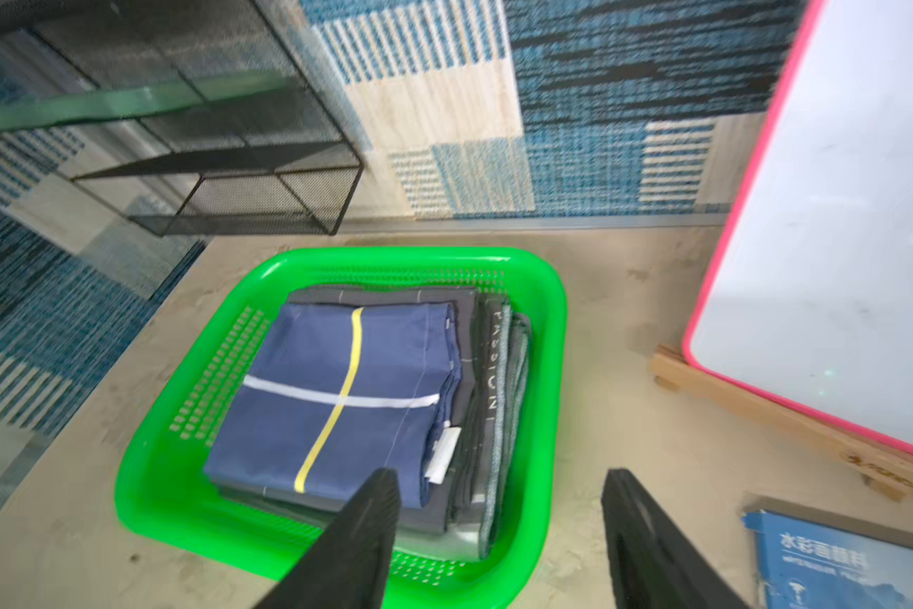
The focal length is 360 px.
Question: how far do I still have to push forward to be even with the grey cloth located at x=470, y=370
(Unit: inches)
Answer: about 7.5 in

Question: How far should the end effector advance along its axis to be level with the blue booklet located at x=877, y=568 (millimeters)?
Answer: about 72 mm

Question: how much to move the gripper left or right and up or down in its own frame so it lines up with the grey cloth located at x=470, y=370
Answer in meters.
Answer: left by 0.029 m / down by 0.114 m

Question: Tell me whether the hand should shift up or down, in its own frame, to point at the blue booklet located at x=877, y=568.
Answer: down

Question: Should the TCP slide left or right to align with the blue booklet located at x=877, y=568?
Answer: right

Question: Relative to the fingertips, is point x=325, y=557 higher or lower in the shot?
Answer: lower

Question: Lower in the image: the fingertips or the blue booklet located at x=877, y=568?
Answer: the blue booklet located at x=877, y=568

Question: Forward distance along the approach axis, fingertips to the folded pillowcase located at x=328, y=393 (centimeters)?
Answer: about 19.4 cm

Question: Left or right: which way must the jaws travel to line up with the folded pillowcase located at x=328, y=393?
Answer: left

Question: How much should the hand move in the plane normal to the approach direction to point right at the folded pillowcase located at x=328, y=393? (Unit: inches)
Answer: left by 6.4 in / down by 5.6 in

